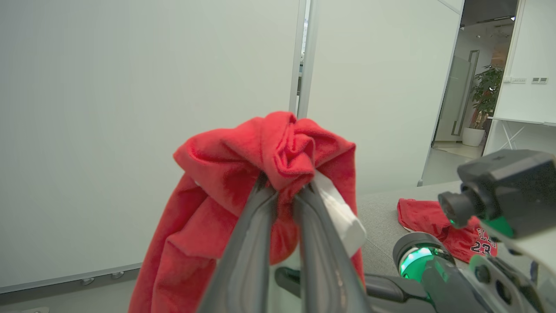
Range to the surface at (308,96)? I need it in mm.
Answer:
approximately 856 millimeters
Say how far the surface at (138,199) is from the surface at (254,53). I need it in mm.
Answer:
approximately 627 millimeters
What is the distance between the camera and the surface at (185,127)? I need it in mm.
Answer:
approximately 694 millimeters
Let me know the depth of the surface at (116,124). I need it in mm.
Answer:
approximately 609 millimeters
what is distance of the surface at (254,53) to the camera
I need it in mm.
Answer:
approximately 722 millimeters
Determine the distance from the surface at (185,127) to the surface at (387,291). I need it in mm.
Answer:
approximately 700 millimeters
